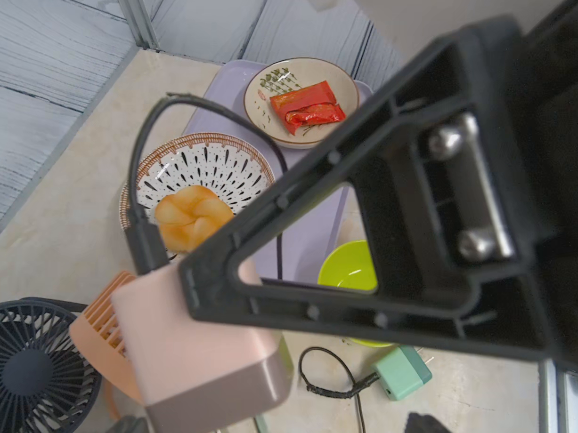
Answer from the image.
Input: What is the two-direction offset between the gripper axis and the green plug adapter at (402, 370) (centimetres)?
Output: 13.9 right, 16.5 down
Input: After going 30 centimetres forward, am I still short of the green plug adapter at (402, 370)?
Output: no
